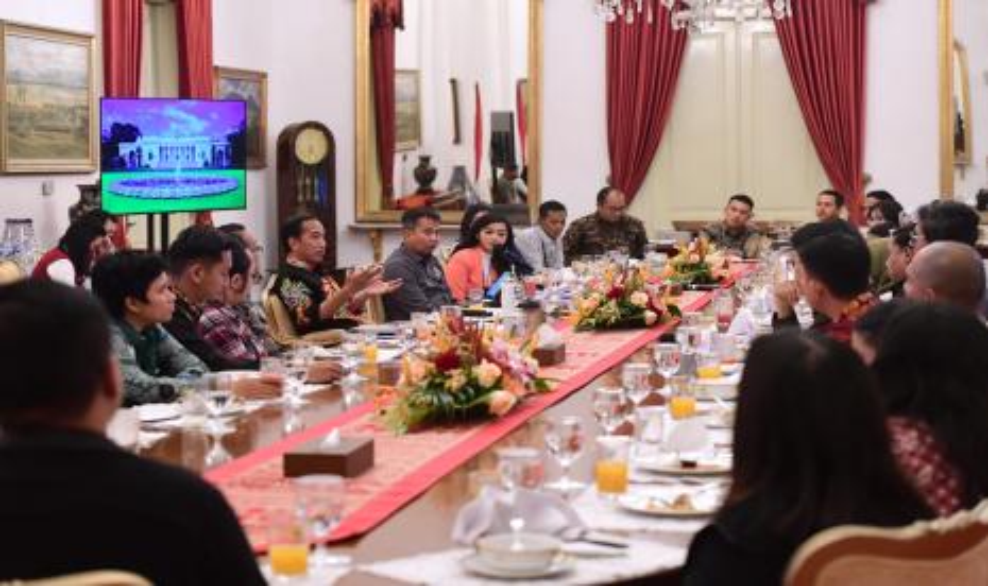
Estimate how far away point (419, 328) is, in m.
5.848
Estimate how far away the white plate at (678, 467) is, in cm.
353.7
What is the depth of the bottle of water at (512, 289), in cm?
763.7
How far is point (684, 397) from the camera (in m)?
4.199
